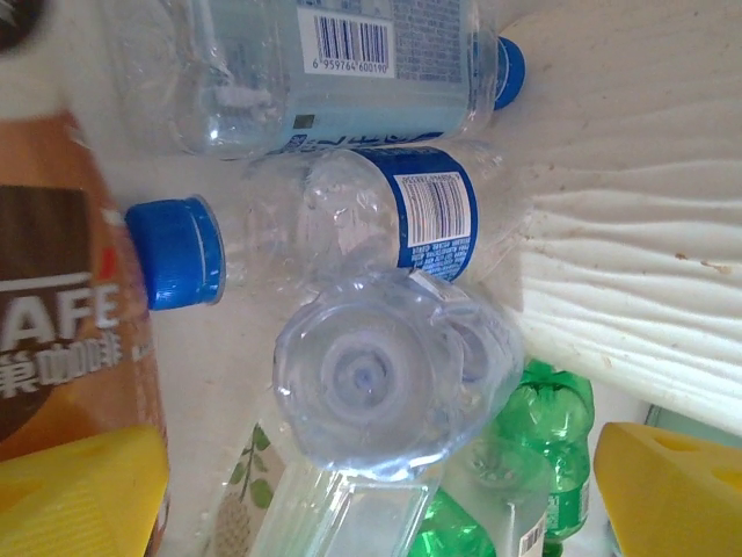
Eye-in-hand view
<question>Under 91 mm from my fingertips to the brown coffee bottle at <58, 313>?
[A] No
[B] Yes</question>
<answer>B</answer>
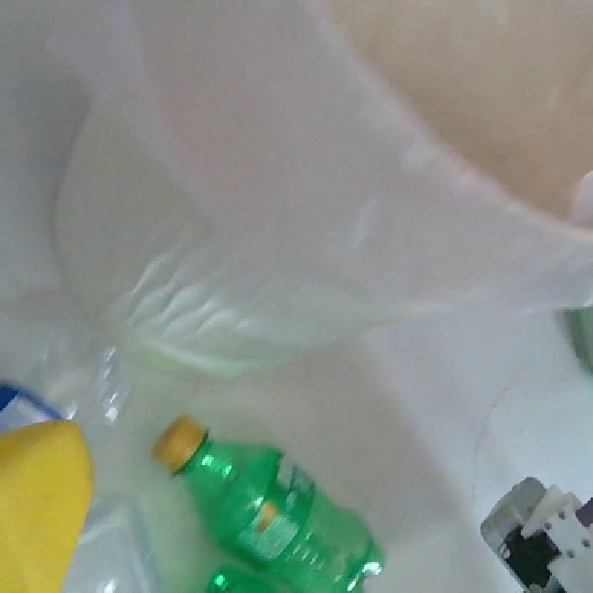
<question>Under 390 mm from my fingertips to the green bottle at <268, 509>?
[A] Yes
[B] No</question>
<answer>A</answer>
